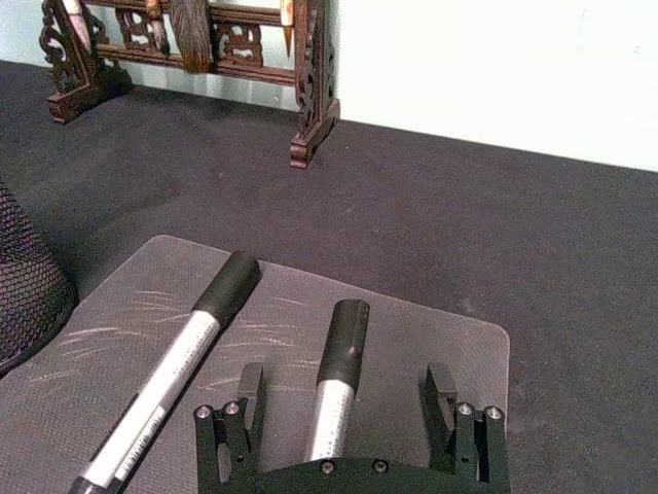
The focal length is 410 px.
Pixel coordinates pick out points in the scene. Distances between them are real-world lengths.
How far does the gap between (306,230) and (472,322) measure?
122 millimetres

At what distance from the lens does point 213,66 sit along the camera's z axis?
0.352 m

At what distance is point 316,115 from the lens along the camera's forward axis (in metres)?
0.344

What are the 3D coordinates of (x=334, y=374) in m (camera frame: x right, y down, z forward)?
(0.004, 0.056, 0.179)

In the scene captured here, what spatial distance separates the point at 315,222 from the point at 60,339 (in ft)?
0.540

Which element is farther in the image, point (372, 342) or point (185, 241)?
point (185, 241)

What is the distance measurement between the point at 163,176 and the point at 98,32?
20.0 centimetres

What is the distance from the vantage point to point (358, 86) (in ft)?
1.246

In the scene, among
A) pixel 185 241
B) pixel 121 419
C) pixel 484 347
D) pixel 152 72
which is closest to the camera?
pixel 121 419

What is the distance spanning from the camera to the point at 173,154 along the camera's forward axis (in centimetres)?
35.1

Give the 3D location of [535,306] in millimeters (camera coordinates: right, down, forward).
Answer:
(119, 34, 230)

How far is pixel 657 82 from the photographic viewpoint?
298 millimetres

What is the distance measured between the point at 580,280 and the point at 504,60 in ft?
0.618

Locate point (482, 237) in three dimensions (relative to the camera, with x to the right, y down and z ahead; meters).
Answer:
(0.106, -0.007, 0.273)

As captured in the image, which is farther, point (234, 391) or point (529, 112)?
point (529, 112)

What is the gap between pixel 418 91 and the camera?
36.2 cm

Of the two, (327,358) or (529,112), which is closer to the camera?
(327,358)

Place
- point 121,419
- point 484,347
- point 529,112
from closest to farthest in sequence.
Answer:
point 121,419 < point 484,347 < point 529,112

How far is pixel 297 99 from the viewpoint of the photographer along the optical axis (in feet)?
1.066

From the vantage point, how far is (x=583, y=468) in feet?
0.554

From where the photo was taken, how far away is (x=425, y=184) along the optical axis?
1.049 feet

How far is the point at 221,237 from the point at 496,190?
0.210 metres

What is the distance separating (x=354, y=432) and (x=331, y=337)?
4.4 centimetres
